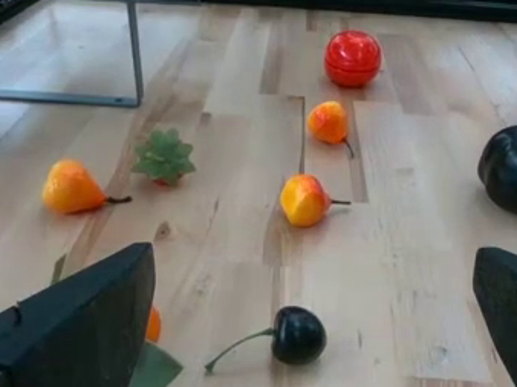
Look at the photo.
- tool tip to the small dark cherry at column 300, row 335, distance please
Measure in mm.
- Distance is 115 mm.
